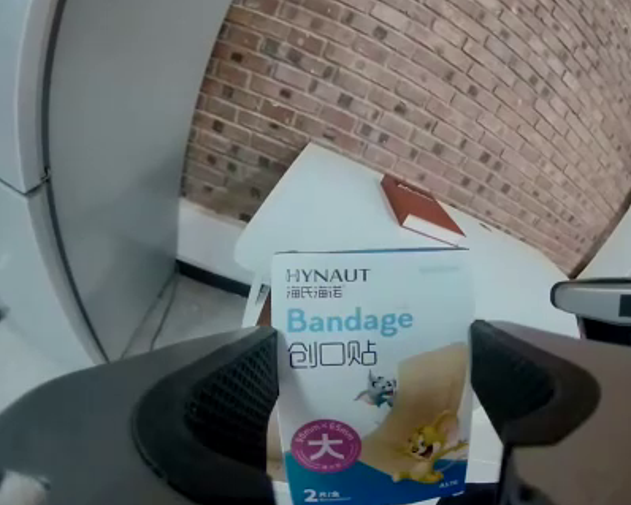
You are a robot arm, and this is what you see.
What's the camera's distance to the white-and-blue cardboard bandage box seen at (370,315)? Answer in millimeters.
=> The depth is 87 mm.
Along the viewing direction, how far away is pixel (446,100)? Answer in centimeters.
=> About 60.6 cm from the camera.
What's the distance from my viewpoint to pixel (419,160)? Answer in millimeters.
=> Somewhere near 742 mm.
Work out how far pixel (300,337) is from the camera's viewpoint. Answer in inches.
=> I'd say 3.6 in.
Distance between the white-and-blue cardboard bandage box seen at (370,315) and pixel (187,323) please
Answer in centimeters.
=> Straight line: 104.1 cm.
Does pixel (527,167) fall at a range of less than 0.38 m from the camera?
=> No.
